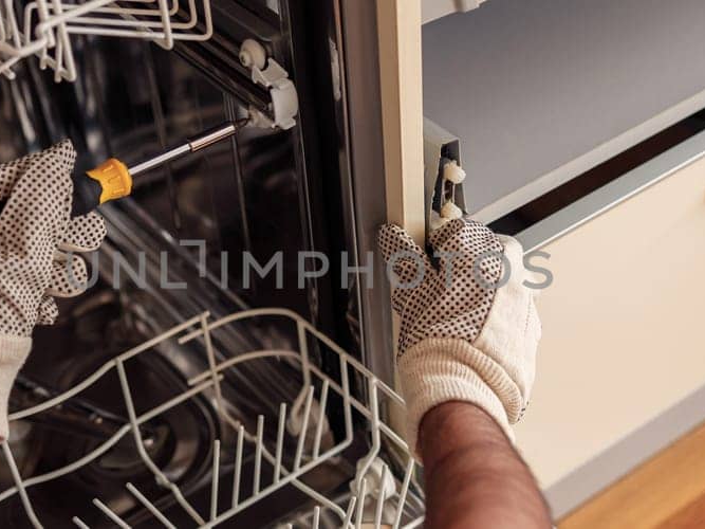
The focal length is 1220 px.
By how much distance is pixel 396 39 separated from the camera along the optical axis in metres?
0.65

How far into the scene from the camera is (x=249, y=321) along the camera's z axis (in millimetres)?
994

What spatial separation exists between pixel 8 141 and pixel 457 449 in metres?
0.52

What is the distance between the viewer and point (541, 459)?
108 centimetres

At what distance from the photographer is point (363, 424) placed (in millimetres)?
965

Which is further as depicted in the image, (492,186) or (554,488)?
(554,488)

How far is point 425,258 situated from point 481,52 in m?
0.23

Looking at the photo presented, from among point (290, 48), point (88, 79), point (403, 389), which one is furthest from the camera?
point (88, 79)

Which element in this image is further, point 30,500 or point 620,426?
point 620,426

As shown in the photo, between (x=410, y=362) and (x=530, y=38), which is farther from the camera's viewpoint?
(x=530, y=38)

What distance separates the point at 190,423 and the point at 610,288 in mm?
345

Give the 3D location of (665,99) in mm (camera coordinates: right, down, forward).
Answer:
(226, -119, 890)

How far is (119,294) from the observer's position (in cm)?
110

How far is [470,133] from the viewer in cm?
87

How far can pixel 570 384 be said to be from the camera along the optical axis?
3.37 feet

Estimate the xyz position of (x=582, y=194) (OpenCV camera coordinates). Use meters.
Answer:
(0.17, -0.05, 0.93)

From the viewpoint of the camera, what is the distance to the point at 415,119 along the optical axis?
70 cm

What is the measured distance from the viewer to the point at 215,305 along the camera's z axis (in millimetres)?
1038

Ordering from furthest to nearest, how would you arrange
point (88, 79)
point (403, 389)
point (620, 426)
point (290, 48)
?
point (620, 426), point (88, 79), point (403, 389), point (290, 48)

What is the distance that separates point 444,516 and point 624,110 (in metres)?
0.37

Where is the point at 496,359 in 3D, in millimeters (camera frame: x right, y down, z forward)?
(89, 59, 764)

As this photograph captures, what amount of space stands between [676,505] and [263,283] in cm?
56

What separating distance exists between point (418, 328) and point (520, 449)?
29cm
